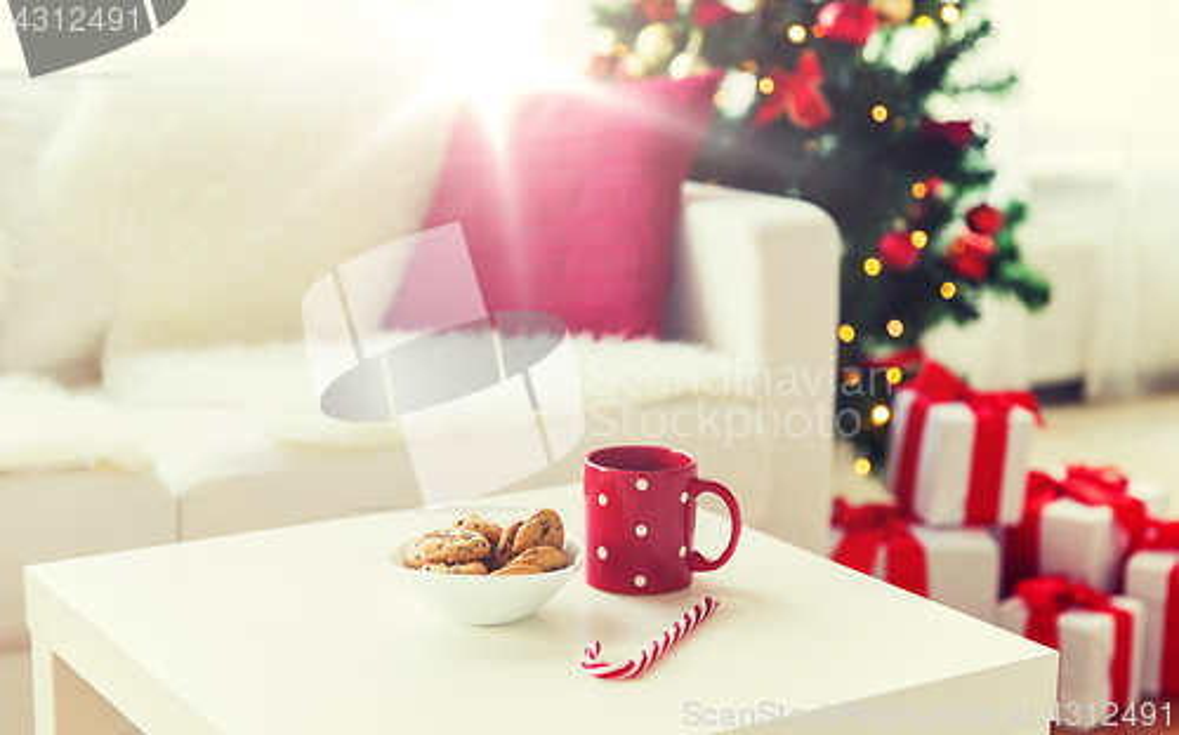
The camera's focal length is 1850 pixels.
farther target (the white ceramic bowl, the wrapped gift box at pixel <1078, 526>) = wrapped gift box
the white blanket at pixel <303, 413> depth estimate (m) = 2.19
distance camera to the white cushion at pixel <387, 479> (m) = 2.21
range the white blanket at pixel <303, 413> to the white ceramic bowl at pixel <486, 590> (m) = 0.67
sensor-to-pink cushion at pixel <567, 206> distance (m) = 2.54
